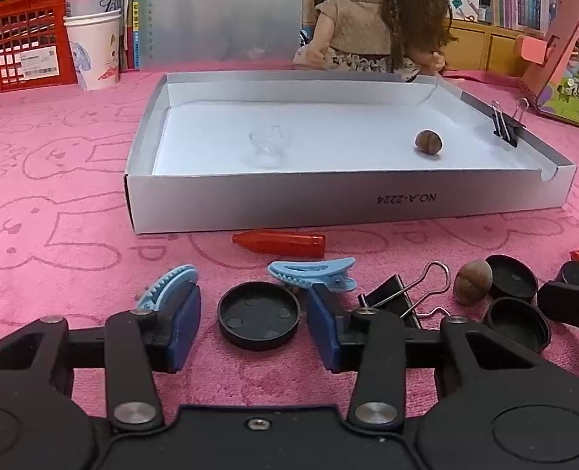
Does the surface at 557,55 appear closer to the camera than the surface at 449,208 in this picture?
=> no
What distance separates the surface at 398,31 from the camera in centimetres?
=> about 45.2 centimetres
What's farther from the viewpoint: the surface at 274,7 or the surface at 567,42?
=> the surface at 274,7
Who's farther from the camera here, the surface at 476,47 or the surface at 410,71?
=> the surface at 476,47
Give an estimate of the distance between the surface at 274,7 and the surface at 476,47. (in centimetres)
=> about 33.3 centimetres
